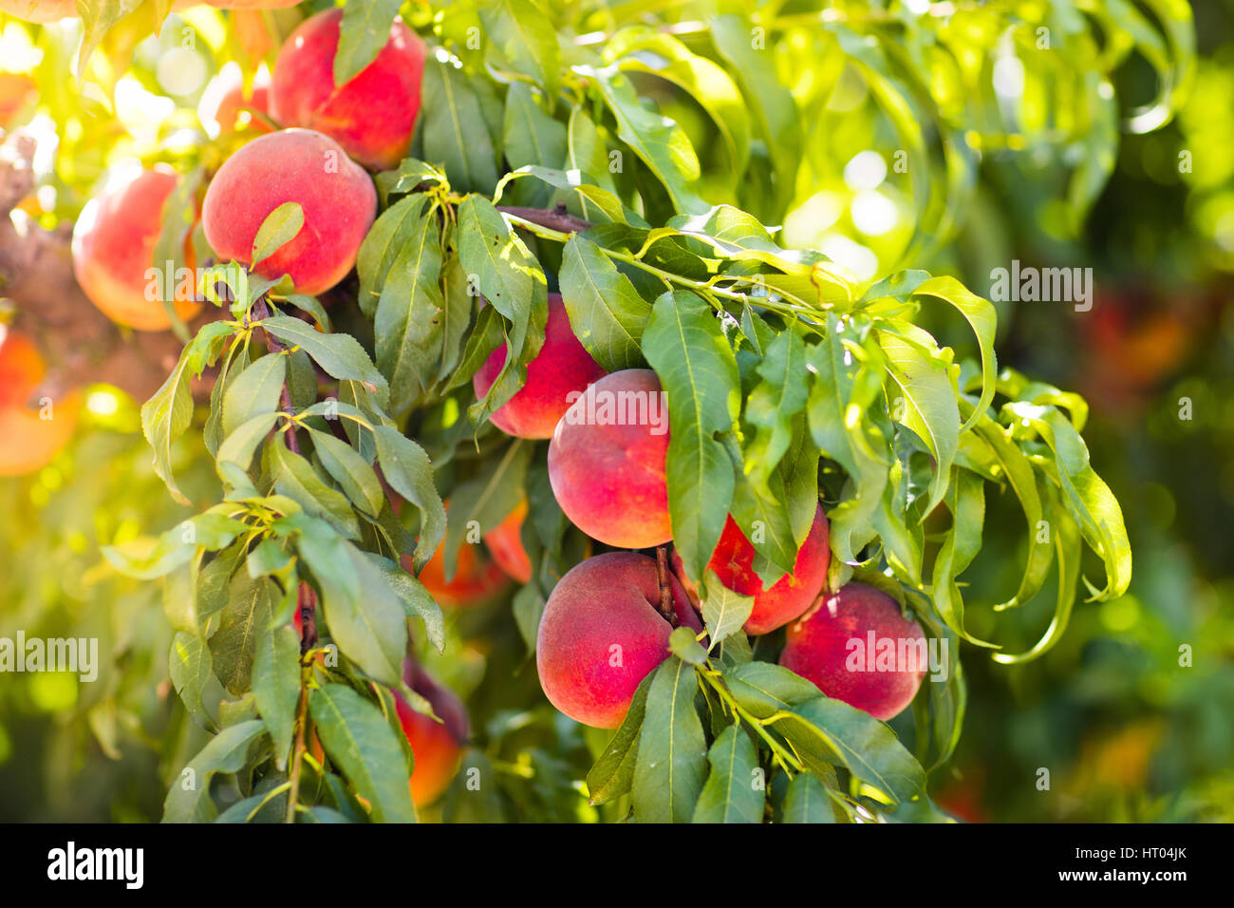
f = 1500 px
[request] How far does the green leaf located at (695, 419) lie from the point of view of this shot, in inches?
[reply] 23.0 in
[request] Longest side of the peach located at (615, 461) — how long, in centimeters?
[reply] 7.3 cm
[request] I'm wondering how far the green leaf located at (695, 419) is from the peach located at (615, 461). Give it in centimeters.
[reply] 5.3 cm
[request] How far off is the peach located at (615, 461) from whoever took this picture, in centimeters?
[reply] 62.3 cm
